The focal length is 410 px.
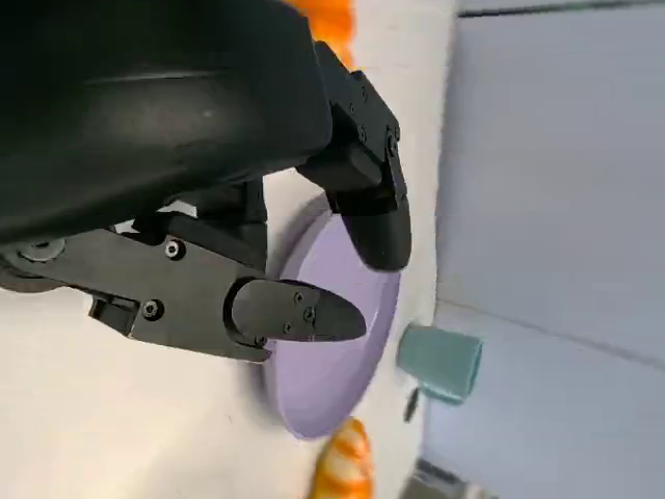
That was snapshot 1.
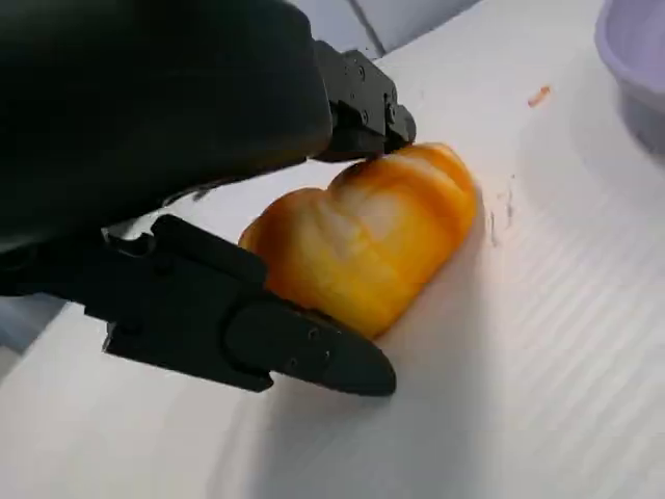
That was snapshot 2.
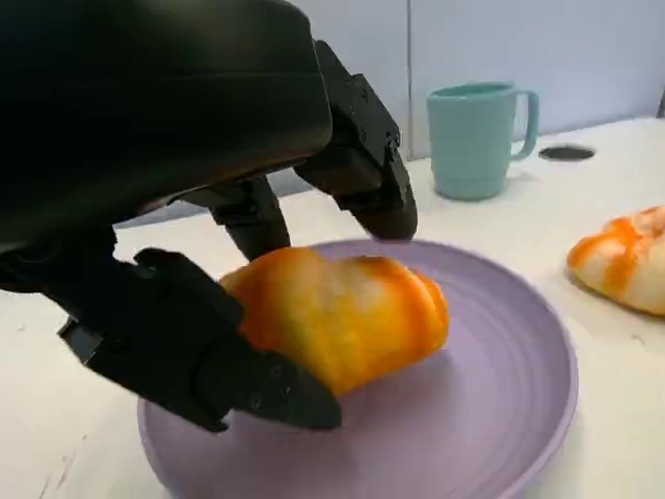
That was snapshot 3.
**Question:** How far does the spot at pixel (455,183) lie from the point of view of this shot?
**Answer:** 329 millimeters.

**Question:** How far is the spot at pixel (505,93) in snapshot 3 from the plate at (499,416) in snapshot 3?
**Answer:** 223 millimeters.

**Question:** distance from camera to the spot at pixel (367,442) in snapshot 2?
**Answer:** 122 millimeters.

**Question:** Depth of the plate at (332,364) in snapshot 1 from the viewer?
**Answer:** 350 millimeters.

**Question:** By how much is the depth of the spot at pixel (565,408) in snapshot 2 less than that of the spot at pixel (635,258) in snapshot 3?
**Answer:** 96 millimeters.

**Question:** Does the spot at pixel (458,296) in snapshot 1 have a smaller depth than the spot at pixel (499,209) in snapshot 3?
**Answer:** No.

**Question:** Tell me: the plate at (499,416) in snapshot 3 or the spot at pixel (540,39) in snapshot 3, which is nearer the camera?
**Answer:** The plate at (499,416) in snapshot 3.

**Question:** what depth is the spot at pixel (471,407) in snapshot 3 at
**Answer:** 162 millimeters.

